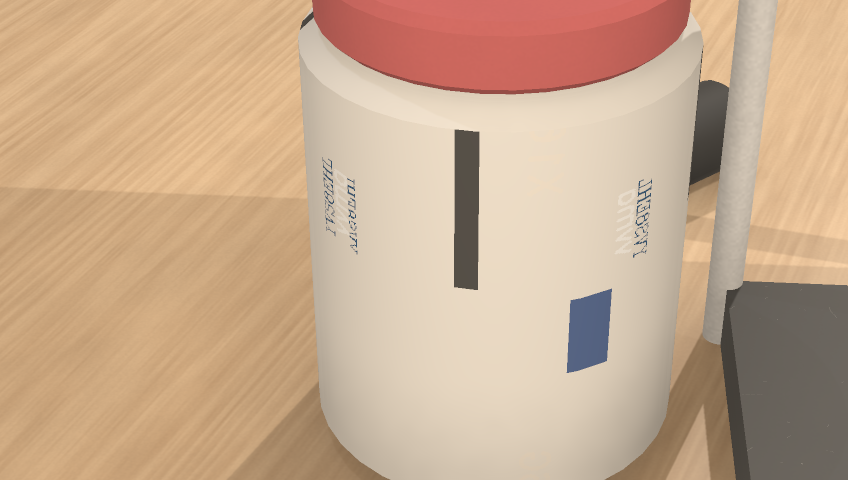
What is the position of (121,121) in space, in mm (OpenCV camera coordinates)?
(-96, -38, 498)

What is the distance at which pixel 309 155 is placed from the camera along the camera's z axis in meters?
0.328

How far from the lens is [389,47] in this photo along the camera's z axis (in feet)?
0.960

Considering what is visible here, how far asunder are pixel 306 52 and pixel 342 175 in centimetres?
2.6

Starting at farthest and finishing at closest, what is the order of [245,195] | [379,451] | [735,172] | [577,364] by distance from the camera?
[245,195]
[735,172]
[379,451]
[577,364]

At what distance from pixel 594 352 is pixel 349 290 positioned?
0.053m

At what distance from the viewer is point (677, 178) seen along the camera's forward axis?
320mm

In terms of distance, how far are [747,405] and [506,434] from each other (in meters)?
0.059

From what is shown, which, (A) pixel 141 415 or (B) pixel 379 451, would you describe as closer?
(B) pixel 379 451

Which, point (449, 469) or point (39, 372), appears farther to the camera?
point (39, 372)

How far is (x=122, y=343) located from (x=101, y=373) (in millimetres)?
13

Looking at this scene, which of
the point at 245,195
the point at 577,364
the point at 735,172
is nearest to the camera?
the point at 577,364

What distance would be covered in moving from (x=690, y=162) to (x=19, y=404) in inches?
6.80

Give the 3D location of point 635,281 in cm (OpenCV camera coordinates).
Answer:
(4.3, 0.9, 32.2)

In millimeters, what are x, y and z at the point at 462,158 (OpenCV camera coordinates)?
(7, -15, 295)

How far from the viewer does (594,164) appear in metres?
0.299

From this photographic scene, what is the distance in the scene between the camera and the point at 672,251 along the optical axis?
33.1cm

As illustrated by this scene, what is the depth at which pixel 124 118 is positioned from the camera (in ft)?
1.640

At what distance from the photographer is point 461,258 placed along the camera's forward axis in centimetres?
30.8

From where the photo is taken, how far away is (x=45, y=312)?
413mm

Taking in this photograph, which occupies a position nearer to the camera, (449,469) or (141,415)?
(449,469)

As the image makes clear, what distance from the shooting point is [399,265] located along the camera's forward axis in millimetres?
314

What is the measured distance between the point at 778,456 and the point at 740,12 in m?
0.098
